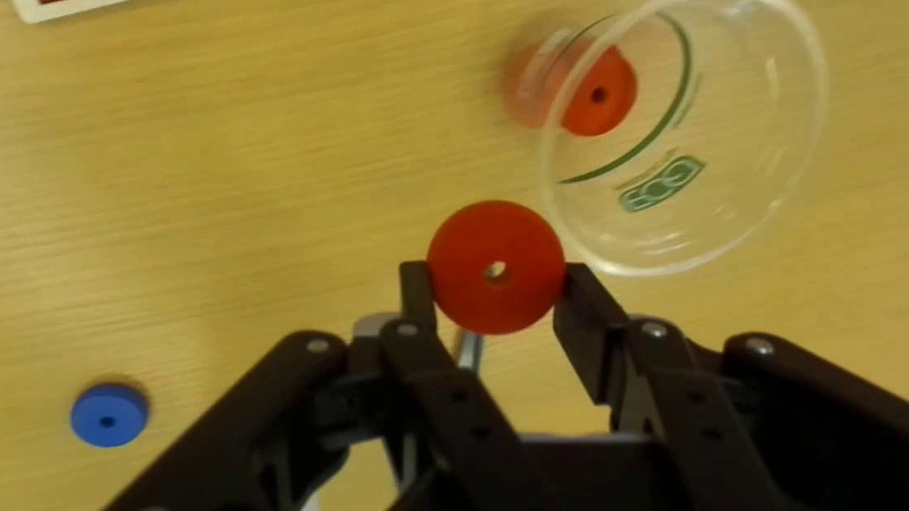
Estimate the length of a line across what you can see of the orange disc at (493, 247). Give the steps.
Physical size ≈ 3.7 cm
Endpoints: (484, 201), (511, 333)
Apparent size = √((511 − 484)² + (333 − 201)²) = 135 px
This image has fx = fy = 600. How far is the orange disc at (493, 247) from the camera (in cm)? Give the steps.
Distance = focal length × physical size ÷ apparent size = 600 × 3.7 ÷ 135 = 16.4 cm
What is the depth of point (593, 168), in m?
0.312
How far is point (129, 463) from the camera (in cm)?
34.7
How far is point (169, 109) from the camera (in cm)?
26.8
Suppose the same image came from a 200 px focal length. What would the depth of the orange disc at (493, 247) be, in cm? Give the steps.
Distance = focal length × physical size ÷ apparent size = 200 × 3.7 ÷ 135 = 5.5 cm
